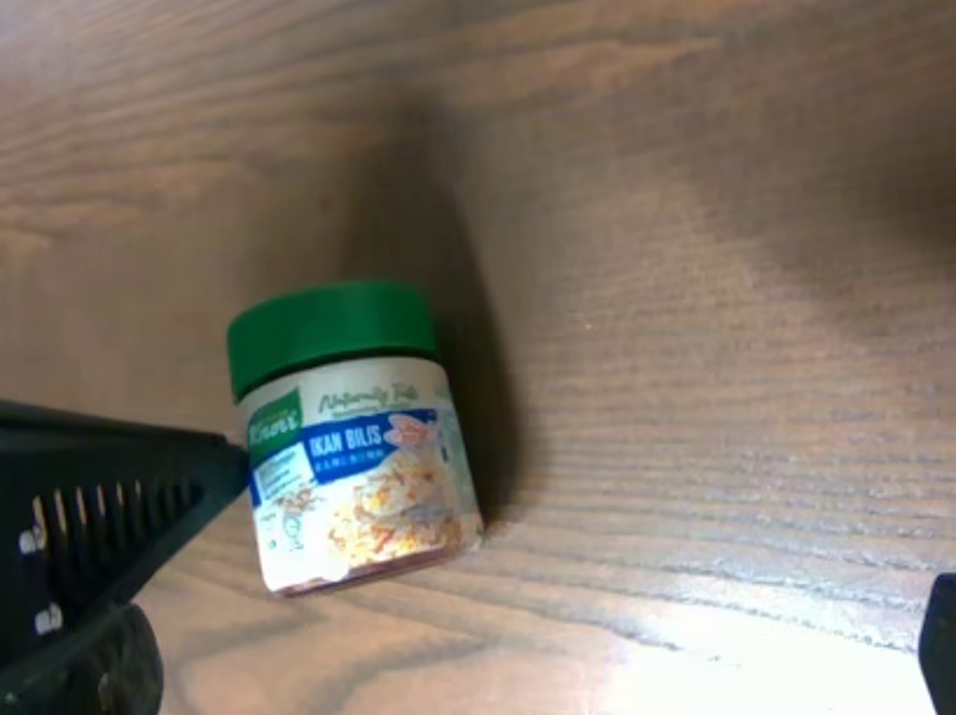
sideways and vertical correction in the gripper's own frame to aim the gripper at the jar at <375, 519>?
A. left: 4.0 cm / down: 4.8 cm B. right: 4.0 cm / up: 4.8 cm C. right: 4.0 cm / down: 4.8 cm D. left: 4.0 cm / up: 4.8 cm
A.
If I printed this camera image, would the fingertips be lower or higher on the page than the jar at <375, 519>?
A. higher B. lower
B.
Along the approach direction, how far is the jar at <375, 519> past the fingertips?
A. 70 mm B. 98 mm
B.
